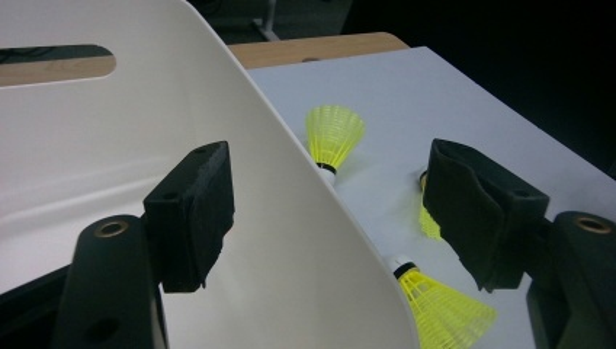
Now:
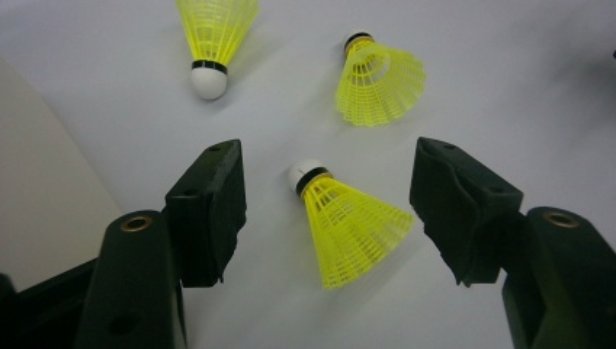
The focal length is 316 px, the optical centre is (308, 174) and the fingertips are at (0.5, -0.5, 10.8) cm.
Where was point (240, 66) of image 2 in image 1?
[341, 173]
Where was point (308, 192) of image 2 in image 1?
[401, 282]
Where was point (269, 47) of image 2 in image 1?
[361, 163]
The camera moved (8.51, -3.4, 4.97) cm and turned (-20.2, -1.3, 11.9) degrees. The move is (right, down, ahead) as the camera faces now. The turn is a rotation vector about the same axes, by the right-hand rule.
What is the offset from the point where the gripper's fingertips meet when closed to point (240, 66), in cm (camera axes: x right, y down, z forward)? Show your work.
Match in image 1: (341, 173)
Lens distortion: small
Corrected for the turn = (341, 173) rotated by (20.2, 1.3, -11.9) degrees = (338, 49)
Parallax in x = 338 - 240 = 98 px
Pixels from centre = 338 - 308 = 30 px
Depth = (focal length * move right - pixels from centre * move ahead) / parallax = (316 * 8.51 - 30 * 4.97) / 98 = (2689.16 - 149.1) / 98 = 2540.06 / 98 = 25.9 cm
Right of the camera = (x - centre x) * depth / focal length = (240 - 308) * 25.9 / 316 = -5.6 cm
Down from the camera = (y - centre y) * depth / focal length = (66 - 174) * 25.9 / 316 = -8.9 cm
From the fingertips = (right, down, depth) - fingertips = (-5.6, -8.9, 25.9) - (0.5, -0.5, 10.8) = (-6.1, -8.4, 15.1) cm
Between the fingers? no
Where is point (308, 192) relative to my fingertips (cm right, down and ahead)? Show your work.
Match in image 1: (401, 282)
Lens distortion: small
Corrected for the turn = (401, 282) rotated by (20.2, 1.3, -11.9) degrees = (413, 147)
Parallax in x = 413 - 308 = 105 px
Pixels from centre = 413 - 308 = 105 px
Depth = (focal length * move right - pixels from centre * move ahead) / parallax = (316 * 8.51 - 105 * 4.97) / 105 = (2689.16 - 521.85) / 105 = 2167.31 / 105 = 20.6 cm
Right of the camera = (x - centre x) * depth / focal length = (308 - 308) * 20.6 / 316 = 0.0 cm
Down from the camera = (y - centre y) * depth / focal length = (192 - 174) * 20.6 / 316 = 1.2 cm
From the fingertips = (right, down, depth) - fingertips = (0.0, 1.2, 20.6) - (0.5, -0.5, 10.8) = (-0.5, 1.7, 9.8) cm
Between the fingers? no
